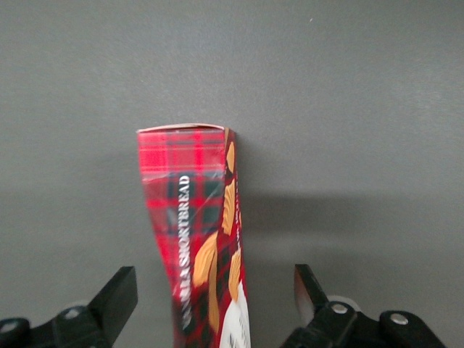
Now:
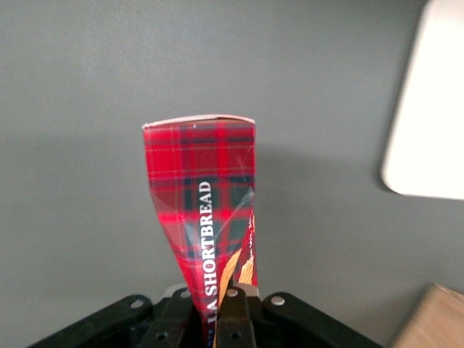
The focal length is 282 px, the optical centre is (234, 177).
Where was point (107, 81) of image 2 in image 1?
[138, 116]
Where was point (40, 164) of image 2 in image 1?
[40, 244]
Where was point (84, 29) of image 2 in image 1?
[107, 45]
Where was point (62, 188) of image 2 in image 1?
[70, 279]
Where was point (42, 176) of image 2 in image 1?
[42, 262]
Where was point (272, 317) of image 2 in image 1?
on the gripper
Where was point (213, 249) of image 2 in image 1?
moved
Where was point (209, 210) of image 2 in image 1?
moved
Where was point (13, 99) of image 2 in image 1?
[8, 151]
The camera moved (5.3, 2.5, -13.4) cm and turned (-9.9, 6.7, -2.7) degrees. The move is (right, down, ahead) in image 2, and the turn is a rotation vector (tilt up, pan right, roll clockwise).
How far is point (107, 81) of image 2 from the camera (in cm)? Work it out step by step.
In image 1: (138, 116)
Lens distortion: small
Without the rotation = (138, 116) rotated by (9.9, -6.7, 2.7) degrees = (97, 52)
Shift in y = 52 − 81 = -29 px
Pixels from centre = 52 − 177 = -125 px
Depth = (focal length × move down − pixels from centre × move ahead) / shift = (282 × 2.5 − (-125) × (-13.4)) / (-29) = (705 − 1675) / (-29) = -970 / (-29) = 33.4 cm
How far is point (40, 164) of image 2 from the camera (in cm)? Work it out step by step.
In image 1: (40, 244)
Lens distortion: small
Without the rotation = (40, 244) rotated by (9.9, -6.7, 2.7) degrees = (-9, 187)
Shift in x = -9 − 40 = -49 px
Pixels from centre = -9 − 234 = -243 px
Depth = (focal length × move right − pixels from centre × move ahead) / shift = (282 × 5.3 − (-243) × (-13.4)) / (-49) = (1494.6 − 3256.2) / (-49) = -1761.6 / (-49) = 36.0 cm
